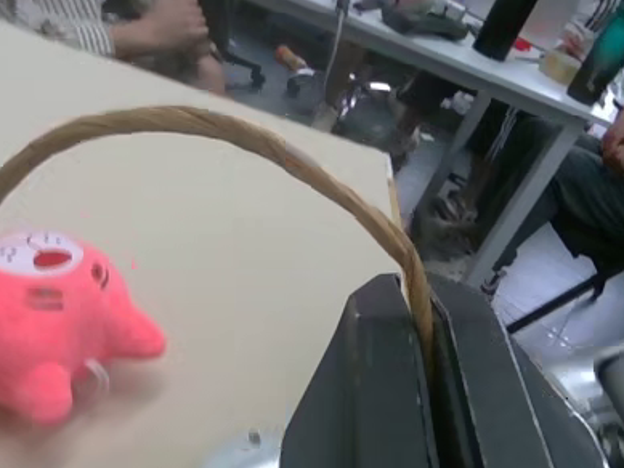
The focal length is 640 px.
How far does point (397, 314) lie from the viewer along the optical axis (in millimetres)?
75

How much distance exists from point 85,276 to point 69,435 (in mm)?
77

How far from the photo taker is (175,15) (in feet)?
3.562

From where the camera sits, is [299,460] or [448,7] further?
[448,7]

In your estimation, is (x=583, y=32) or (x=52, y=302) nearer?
(x=52, y=302)

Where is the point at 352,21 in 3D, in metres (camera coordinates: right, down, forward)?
(0.061, -0.338, 1.011)

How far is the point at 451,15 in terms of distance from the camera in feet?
3.540

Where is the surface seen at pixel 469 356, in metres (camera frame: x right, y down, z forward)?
(0.017, 0.014, 0.070)

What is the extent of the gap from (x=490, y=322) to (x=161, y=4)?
1124 mm

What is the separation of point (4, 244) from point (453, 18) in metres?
0.929

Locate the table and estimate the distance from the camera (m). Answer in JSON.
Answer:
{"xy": [506, 69], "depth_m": 1.053}

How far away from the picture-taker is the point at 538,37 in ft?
3.735

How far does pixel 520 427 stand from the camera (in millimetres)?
63

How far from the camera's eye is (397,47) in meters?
1.038

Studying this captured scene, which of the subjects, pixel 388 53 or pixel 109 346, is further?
pixel 388 53

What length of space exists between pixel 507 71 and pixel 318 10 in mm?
329

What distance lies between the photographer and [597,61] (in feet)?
3.306

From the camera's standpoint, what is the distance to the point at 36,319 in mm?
292
